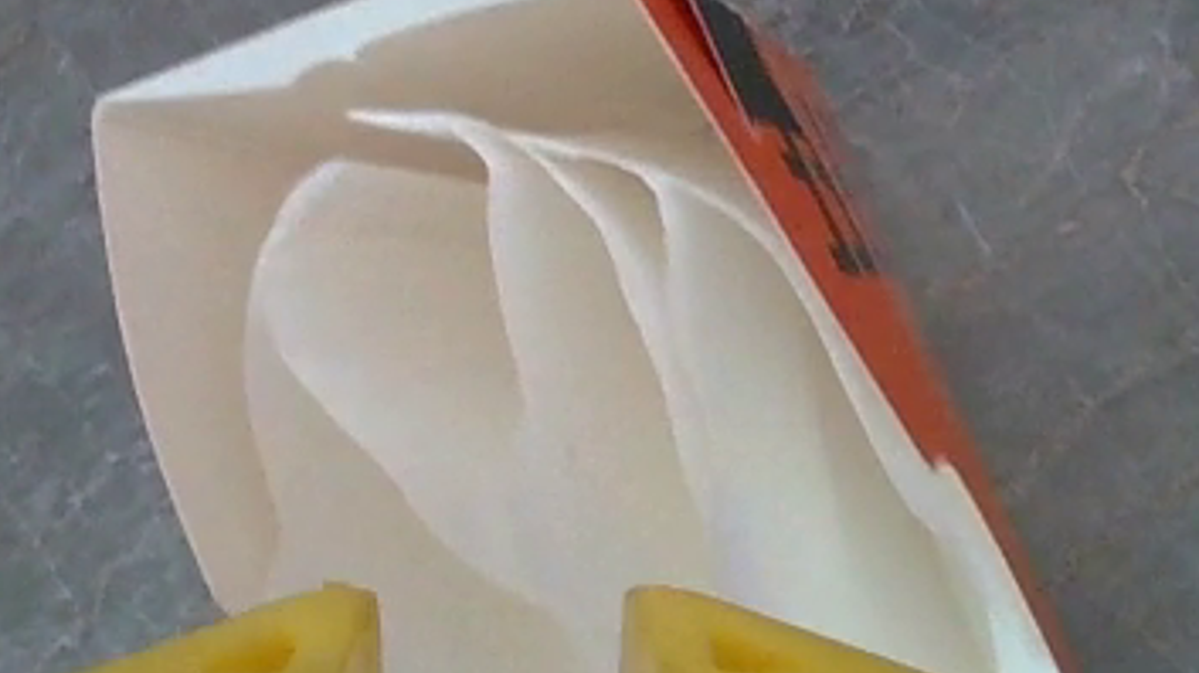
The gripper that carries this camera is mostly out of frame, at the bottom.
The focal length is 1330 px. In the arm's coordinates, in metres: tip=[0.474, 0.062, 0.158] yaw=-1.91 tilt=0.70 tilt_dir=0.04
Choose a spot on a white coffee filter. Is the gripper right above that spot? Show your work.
White coffee filter: pixel (487, 368)
Where the gripper would land: (747, 509)
Gap right in the image ≈ -0.011 m
Gap up in the image ≈ 0.020 m
Image right, in the arm's axes = (cos(yaw), sin(yaw)) = (cos(-1.91), sin(-1.91)) = (-0.333, -0.943)
Image up, in the arm's axes = (-sin(yaw), cos(yaw)) = (0.943, -0.333)
Move = gap right · image right + gap up · image up = -0.011 · (-0.333, -0.943) + 0.020 · (0.943, -0.333) = (0.023, 0.004) m
New position = tip + move = (0.474, 0.062) + (0.023, 0.004) = (0.497, 0.066) m
Length of the move = √(0.023² + 0.004²) = 0.023 m
Lined up (within 0.02 m)? 0.023 ≥ 0.02, so no
